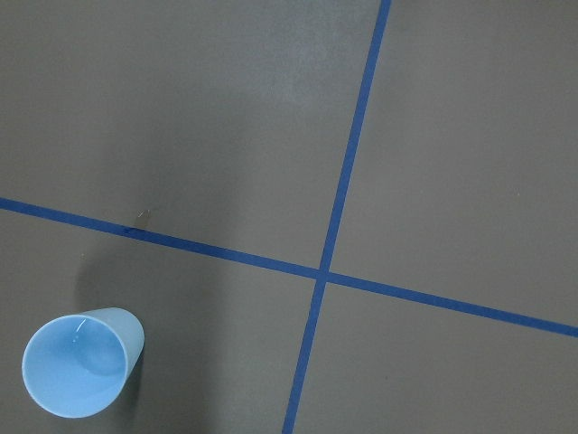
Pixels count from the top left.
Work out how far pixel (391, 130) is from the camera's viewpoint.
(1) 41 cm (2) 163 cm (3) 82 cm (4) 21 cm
1
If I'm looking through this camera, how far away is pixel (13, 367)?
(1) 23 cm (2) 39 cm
2
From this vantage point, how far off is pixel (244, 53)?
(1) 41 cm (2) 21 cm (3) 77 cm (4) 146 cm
1
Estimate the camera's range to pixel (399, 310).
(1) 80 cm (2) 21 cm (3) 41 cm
3
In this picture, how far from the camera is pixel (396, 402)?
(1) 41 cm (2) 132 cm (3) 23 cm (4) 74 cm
1
